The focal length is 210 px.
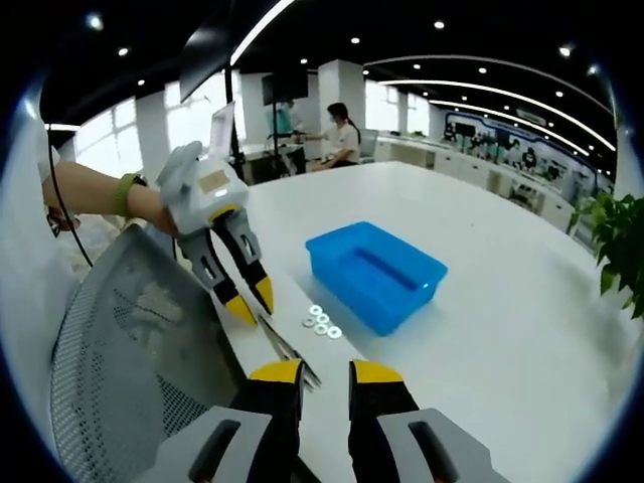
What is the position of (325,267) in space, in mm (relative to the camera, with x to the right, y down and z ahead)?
(1, 13, 281)

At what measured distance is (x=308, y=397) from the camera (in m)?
0.17

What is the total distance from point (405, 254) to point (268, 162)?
277.4 cm

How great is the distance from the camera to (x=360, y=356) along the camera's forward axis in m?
0.21

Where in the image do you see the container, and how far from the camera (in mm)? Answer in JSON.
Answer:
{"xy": [374, 271], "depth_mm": 324}

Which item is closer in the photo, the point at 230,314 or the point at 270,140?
the point at 230,314

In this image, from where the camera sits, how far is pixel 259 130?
12.080 feet

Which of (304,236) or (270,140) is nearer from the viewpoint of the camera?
(304,236)

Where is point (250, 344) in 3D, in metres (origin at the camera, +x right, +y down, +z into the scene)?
(-0.087, 0.102, 0.223)

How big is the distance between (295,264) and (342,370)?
0.20 meters

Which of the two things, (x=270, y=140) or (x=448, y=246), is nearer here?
(x=448, y=246)

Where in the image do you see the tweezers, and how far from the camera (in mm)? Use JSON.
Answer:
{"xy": [292, 352], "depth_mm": 217}

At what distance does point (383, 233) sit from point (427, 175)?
79.9cm

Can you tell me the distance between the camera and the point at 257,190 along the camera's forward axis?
0.70m

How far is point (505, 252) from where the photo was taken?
366 mm

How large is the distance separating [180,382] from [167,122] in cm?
450.7

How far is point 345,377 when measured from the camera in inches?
7.53

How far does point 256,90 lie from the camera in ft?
10.41

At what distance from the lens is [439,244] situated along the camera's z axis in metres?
0.39

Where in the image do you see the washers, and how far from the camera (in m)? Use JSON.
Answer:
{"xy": [323, 323], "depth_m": 0.249}
